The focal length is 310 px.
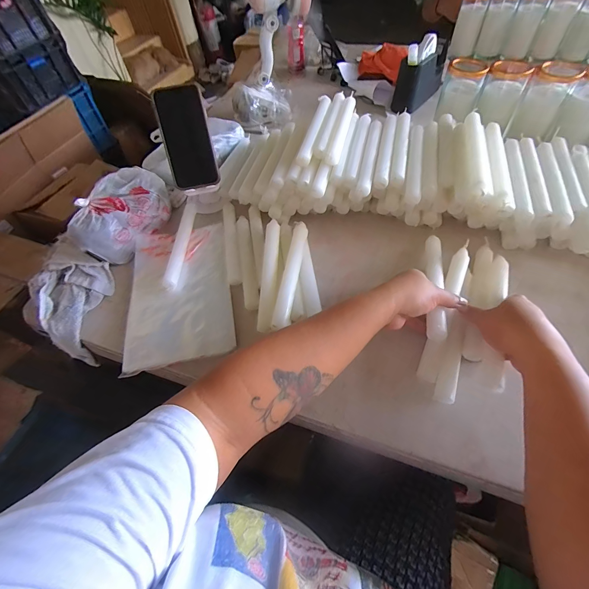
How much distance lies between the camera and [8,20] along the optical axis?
4.834ft

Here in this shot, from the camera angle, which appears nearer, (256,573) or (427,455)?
(256,573)

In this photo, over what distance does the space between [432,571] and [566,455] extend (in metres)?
0.280

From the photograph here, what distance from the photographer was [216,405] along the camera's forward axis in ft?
0.869

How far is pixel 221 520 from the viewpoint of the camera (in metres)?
0.247

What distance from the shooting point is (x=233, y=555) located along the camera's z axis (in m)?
0.216

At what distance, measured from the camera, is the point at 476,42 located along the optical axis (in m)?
0.913

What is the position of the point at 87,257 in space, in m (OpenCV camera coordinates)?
(-0.360, -0.064, 0.532)

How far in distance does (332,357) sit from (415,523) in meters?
0.310

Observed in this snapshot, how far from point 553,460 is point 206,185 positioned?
57.7 cm

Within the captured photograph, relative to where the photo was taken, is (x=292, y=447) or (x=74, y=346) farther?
(x=292, y=447)

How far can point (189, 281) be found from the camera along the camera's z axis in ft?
1.630

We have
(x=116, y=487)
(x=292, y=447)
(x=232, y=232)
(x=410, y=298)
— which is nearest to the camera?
(x=116, y=487)

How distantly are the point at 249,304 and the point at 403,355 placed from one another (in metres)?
0.224

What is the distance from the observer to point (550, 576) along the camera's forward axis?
0.225 metres

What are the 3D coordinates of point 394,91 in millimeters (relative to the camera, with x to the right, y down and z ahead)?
(252, -511, 770)

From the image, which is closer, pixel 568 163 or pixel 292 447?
pixel 568 163

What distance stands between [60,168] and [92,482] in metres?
1.856

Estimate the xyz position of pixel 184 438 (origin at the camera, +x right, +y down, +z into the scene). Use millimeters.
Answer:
(-85, 110, 235)

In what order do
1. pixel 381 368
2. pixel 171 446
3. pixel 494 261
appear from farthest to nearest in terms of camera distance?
pixel 494 261
pixel 381 368
pixel 171 446

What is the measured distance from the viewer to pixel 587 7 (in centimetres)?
79.0

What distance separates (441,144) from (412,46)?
34.2 centimetres

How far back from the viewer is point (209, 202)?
621 millimetres
